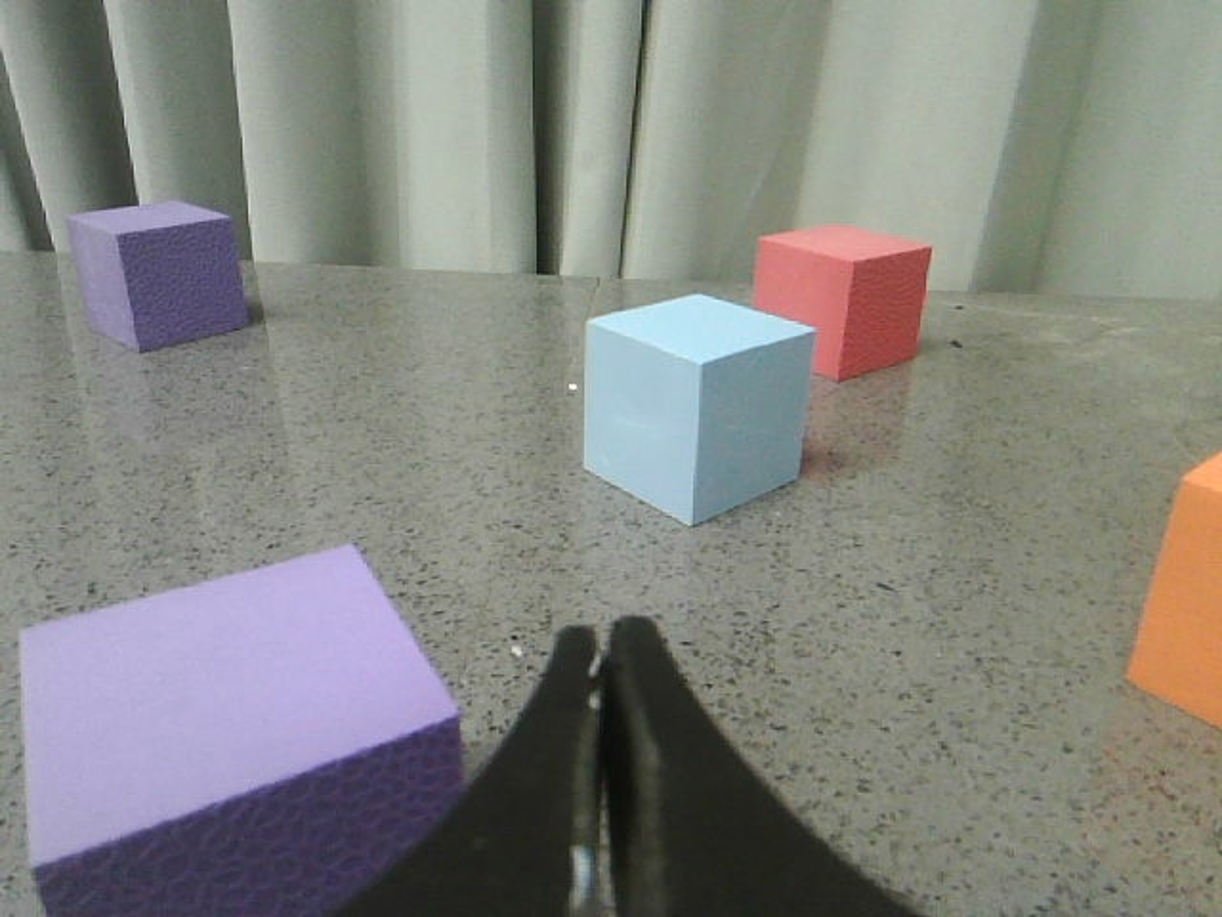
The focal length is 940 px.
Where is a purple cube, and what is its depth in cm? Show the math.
Location: (159, 276)
Edge pixels: (81, 287), (237, 260)
Apparent size = √((237 - 81)² + (287 - 260)²) = 158 px
Real size ≈ 8.0 cm
Distance from the camera = focal length × real size / apparent size = 940 × 8.0 / 158 = 47.6 cm
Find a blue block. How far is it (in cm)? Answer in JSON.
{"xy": [697, 381], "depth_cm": 30.9}
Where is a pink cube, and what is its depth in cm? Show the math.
Location: (850, 281)
Edge pixels: (756, 290), (921, 314)
Apparent size = √((921 - 756)² + (314 - 290)²) = 167 px
Real size ≈ 8.3 cm
Distance from the camera = focal length × real size / apparent size = 940 × 8.3 / 167 = 46.7 cm
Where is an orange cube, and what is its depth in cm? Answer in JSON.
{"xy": [1177, 654], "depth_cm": 24.6}
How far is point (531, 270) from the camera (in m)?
0.651
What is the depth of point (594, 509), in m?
0.341
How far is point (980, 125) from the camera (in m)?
0.573
